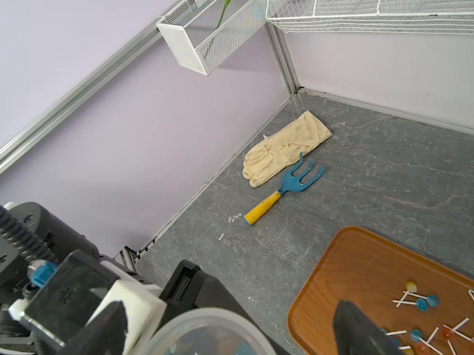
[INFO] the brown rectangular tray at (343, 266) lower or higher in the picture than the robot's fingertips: higher
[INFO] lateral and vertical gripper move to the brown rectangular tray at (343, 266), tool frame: right 20 centimeters, down 26 centimeters
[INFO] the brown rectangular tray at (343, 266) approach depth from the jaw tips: 28 centimeters
